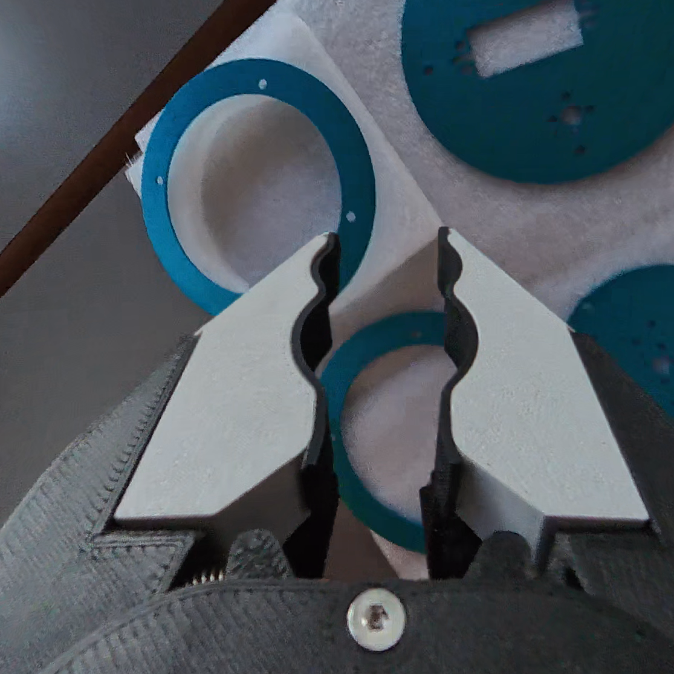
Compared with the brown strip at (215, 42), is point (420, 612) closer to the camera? yes
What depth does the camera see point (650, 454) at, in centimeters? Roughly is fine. 7
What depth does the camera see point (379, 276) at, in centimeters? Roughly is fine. 21
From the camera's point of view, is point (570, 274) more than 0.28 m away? no
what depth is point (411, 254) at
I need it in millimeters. 209
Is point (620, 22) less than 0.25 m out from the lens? yes
